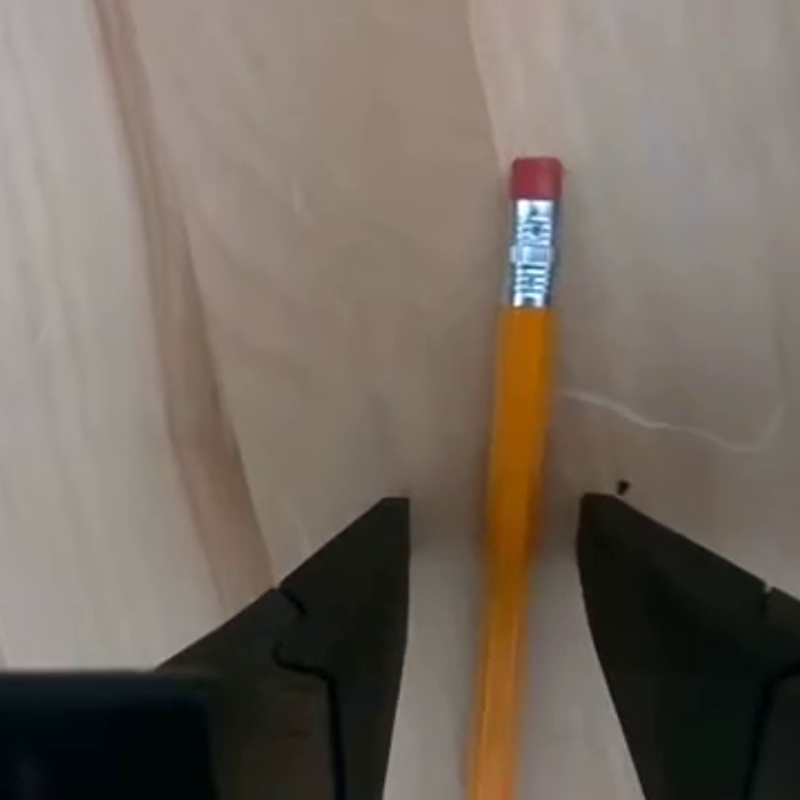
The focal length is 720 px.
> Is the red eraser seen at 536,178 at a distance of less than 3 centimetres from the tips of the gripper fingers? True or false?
false
